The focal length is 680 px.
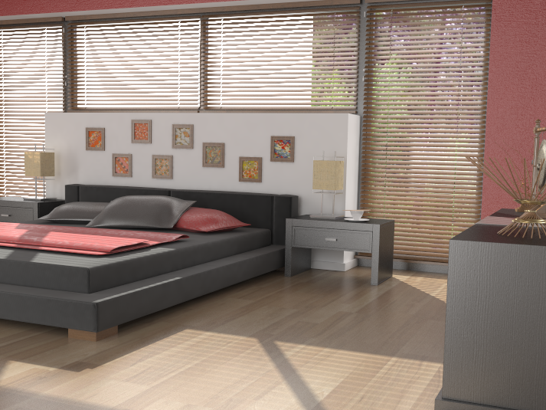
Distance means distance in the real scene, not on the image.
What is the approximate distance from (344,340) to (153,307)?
1.00 m

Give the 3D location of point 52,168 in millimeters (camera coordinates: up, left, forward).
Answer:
(322, 1940, 6109)

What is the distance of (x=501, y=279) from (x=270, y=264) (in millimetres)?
2706

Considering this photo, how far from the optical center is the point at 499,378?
2229 millimetres

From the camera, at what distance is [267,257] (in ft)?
15.6

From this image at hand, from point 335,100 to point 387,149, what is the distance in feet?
1.92

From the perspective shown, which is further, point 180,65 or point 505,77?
point 180,65

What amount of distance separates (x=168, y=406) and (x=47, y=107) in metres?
5.01

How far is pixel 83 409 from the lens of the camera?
2.32m

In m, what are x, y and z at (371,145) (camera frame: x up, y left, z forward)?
(0.47, -0.78, 5.32)

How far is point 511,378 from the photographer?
7.25 ft

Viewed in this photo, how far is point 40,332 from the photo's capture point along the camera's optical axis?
3286 mm

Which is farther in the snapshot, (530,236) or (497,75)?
(497,75)

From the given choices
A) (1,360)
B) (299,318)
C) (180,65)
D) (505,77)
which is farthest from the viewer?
(180,65)

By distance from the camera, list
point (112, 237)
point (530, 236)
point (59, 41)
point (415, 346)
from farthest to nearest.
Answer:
point (59, 41), point (112, 237), point (415, 346), point (530, 236)

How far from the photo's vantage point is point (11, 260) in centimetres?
351

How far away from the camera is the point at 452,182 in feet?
16.7

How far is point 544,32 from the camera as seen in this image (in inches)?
181

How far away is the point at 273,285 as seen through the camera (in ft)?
15.0

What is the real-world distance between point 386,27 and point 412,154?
1.02m

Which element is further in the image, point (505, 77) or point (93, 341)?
point (505, 77)

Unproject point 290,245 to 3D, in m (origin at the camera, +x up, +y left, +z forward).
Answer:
(-0.29, -0.13, 4.88)

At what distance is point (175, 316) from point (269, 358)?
883 millimetres
